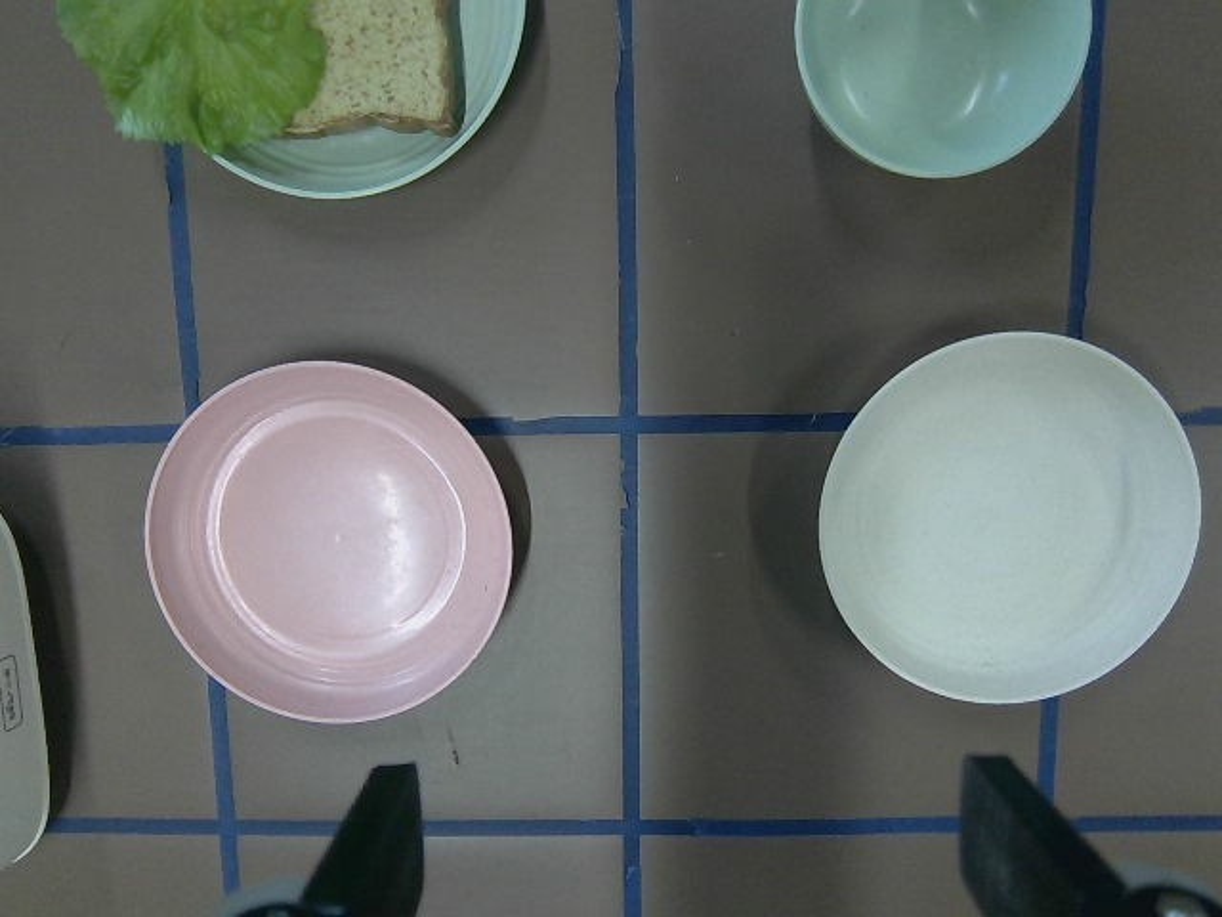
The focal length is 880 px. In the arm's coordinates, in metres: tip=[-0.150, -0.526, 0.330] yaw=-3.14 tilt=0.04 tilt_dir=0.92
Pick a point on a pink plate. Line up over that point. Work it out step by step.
Pink plate: pixel (329, 543)
Spot straight below the gripper: (653, 481)
Gap right in the image ≈ -0.184 m
Gap up in the image ≈ -0.035 m
Image right, in the arm's axes = (cos(yaw), sin(yaw)) = (cos(-3.14), sin(-3.14)) = (-1.000, -0.002)
Image up, in the arm's axes = (-sin(yaw), cos(yaw)) = (0.002, -1.000)
Move = gap right × image right + gap up × image up = -0.184 × (-1.000, -0.002) + (-0.035) × (0.002, -1.000) = (0.184, 0.035) m
New position = tip + move = (-0.150, -0.526) + (0.184, 0.035) = (0.034, -0.491) m
Distance to move = √(0.184² + 0.035²) = 0.187 m
Already lined up (within 0.02 m)? 0.187 ≥ 0.02, so no
